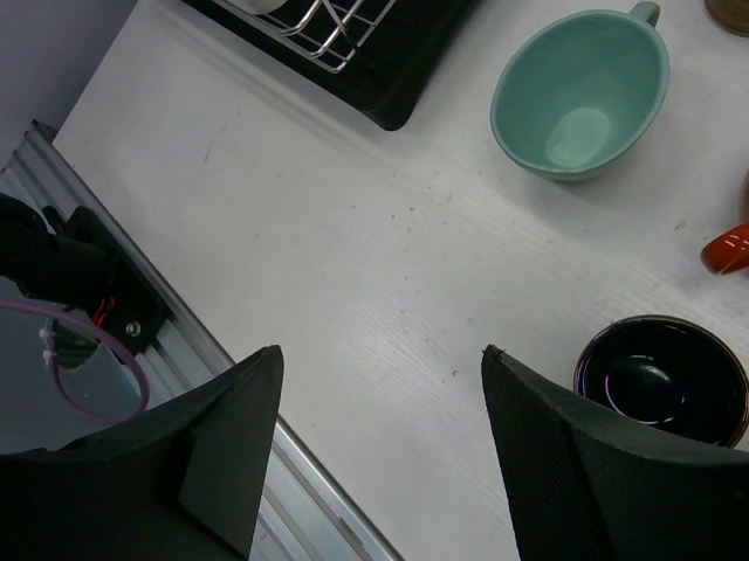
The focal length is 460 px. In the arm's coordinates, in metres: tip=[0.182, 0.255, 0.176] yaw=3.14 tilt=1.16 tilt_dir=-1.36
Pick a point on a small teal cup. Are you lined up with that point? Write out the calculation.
Small teal cup: at (581, 90)
Where the gripper would land if it went straight down: (494, 369)
Offset right in the picture ≈ 0.069 m
Offset up in the picture ≈ 0.169 m
Picture right, in the arm's axes = (cos(yaw), sin(yaw)) = (cos(3.14), sin(3.14)) = (-1.000, 0.002)
Picture up, in the arm's axes = (-sin(yaw), cos(yaw)) = (-0.002, -1.000)
Move = offset right · picture right + offset up · picture up = 0.069 · (-1.000, 0.002) + 0.169 · (-0.002, -1.000) = (-0.069, -0.169) m
Goal = tip + move = (0.182, 0.255) + (-0.069, -0.169) = (0.113, 0.086) m
Distance to move = √((-0.069)² + (-0.169)²) = 0.183 m
Lined up (within 0.02 m)? 0.183 ≥ 0.02, so no
